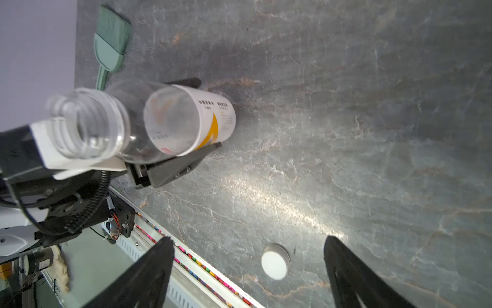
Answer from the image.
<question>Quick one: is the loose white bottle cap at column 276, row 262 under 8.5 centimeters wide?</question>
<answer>yes</answer>
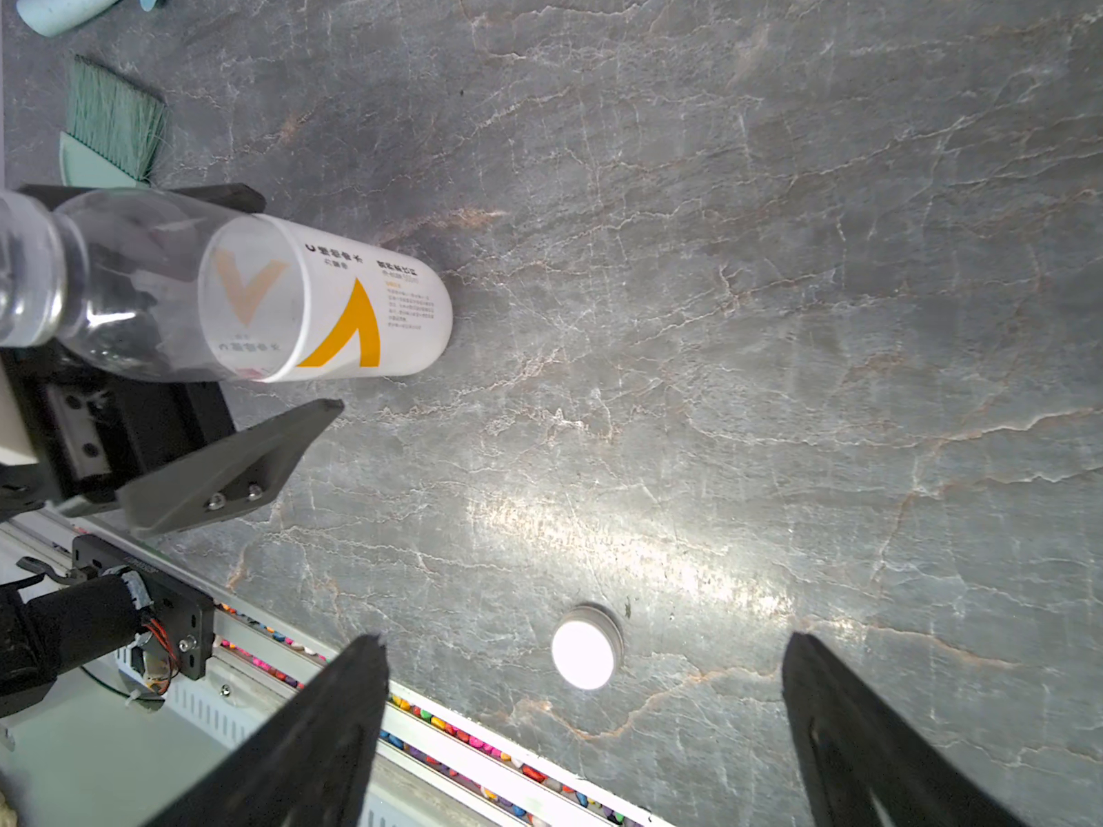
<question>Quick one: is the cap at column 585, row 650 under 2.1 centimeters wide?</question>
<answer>no</answer>
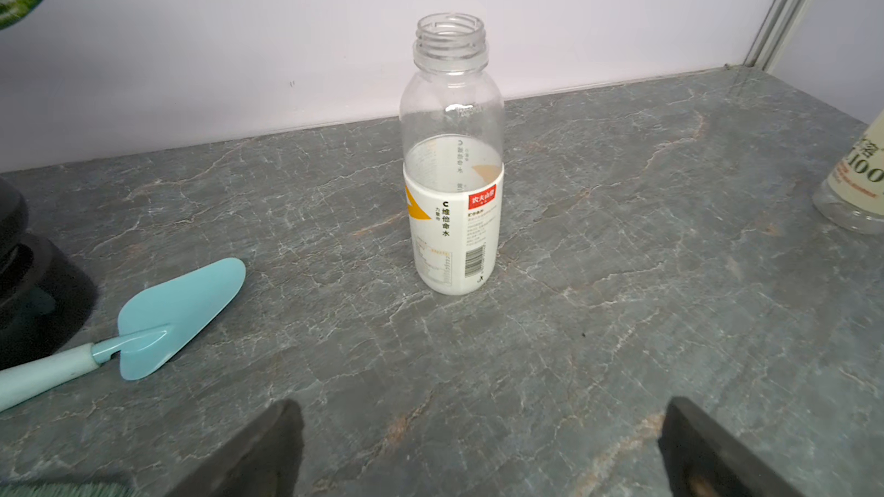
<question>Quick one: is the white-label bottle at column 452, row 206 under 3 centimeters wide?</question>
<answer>no</answer>
